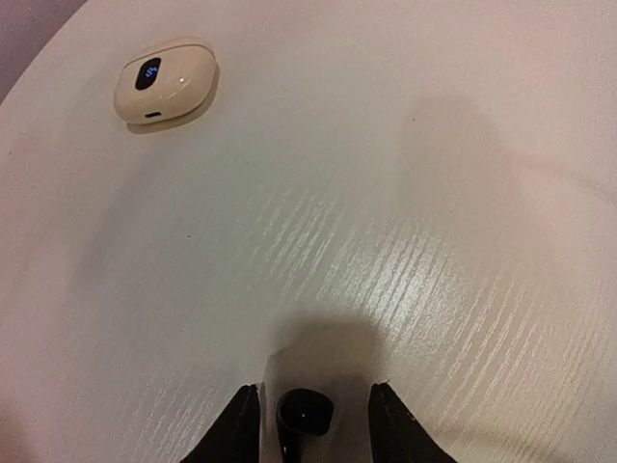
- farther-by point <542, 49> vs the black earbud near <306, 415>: 0.033m.
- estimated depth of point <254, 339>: 0.107m.
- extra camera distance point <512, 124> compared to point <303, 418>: 0.024m.
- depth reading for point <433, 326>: 0.099m.
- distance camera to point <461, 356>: 0.094m.
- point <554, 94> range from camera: 0.116m.
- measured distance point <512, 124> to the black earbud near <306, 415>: 0.135m.
